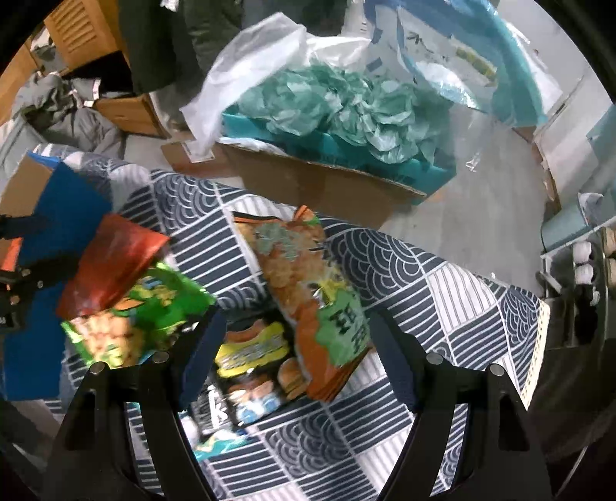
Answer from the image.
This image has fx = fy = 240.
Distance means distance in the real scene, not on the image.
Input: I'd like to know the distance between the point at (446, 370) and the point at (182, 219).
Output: around 9.8 inches
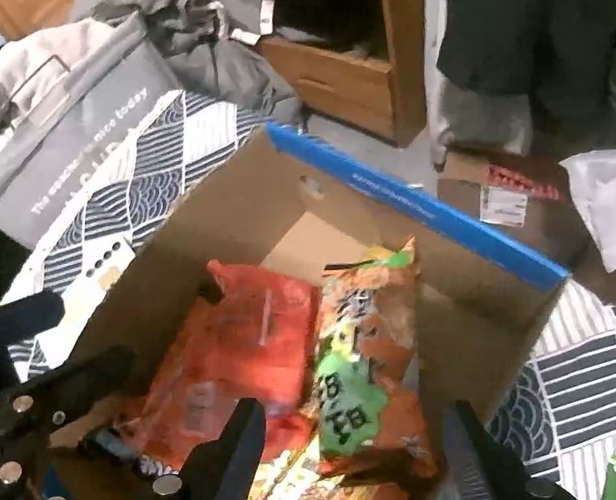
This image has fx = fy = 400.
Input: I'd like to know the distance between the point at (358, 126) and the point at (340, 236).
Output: around 25.0 inches
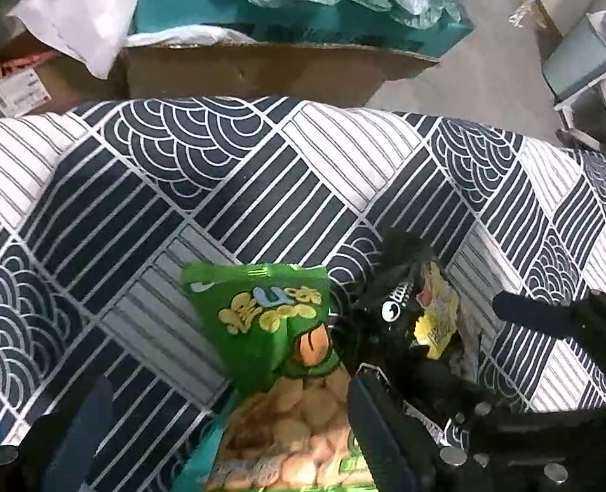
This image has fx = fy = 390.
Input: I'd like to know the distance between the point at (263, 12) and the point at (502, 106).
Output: around 33.8 inches
